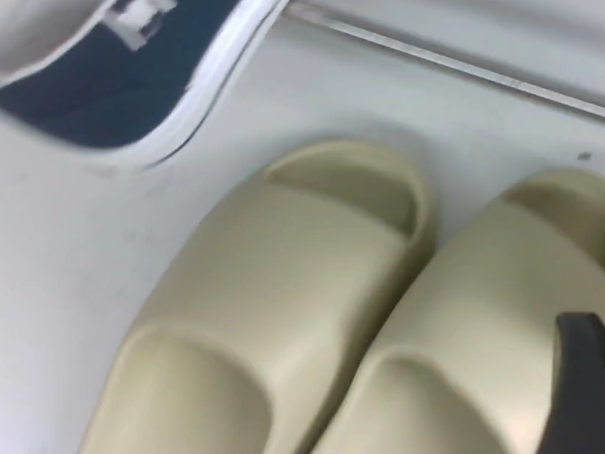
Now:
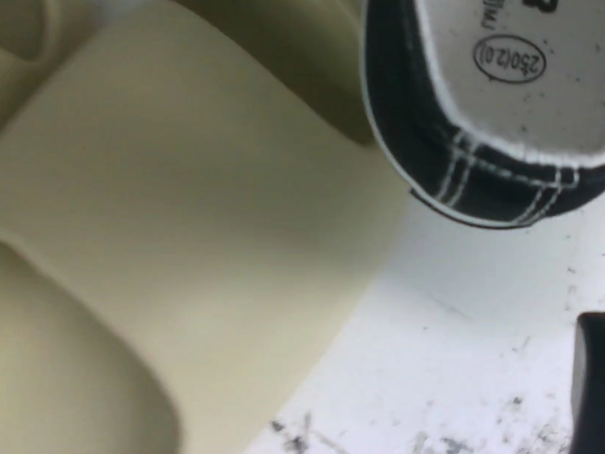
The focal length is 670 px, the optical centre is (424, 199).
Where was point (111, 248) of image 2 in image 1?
[497, 361]
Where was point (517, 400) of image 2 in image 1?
out of view
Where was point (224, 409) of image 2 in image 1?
out of view
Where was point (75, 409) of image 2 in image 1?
out of view
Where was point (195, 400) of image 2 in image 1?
out of view
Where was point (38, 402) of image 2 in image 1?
out of view
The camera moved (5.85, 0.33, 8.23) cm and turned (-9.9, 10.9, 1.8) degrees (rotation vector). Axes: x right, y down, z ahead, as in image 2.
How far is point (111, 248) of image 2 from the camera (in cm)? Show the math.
Same point in image 1: (497, 361)
Lens distortion: small
With the camera's turn undone = (497, 361) rotated by (9.9, -10.9, -1.8) degrees = (372, 241)
Parallax in x = 372 − 111 = 261 px
Pixels from centre = 372 − 424 = -52 px
Depth = (focal length × move right − pixels from centre × move ahead) / parallax = (670 × 5.85 − (-52) × 8.23) / 261 = (3919.5 − (-427.96)) / 261 = 4347.46 / 261 = 16.7 cm
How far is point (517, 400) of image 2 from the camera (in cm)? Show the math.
Same point in image 1: out of view, so can't triangulate
Depth ≈ 25.0 cm
